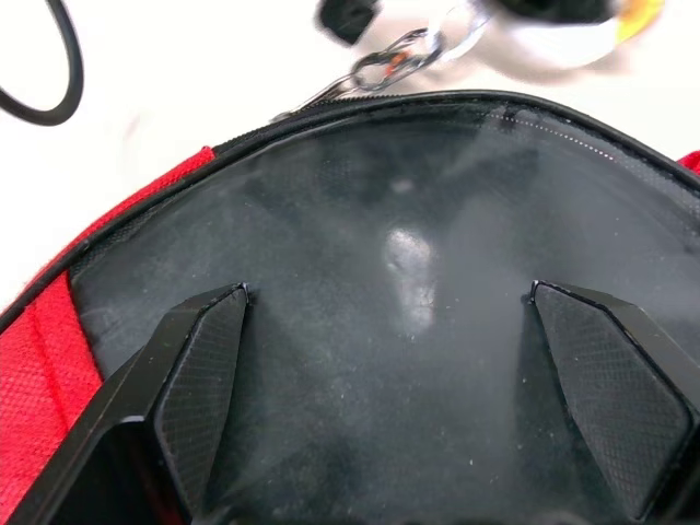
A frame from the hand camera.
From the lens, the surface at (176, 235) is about 107 mm away.
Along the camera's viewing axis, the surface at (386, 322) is 101 mm out.
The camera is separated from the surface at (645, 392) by 64 mm.
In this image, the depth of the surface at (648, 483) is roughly 63 mm.
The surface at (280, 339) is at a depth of 99 mm.
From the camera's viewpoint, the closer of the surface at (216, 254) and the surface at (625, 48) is the surface at (216, 254).
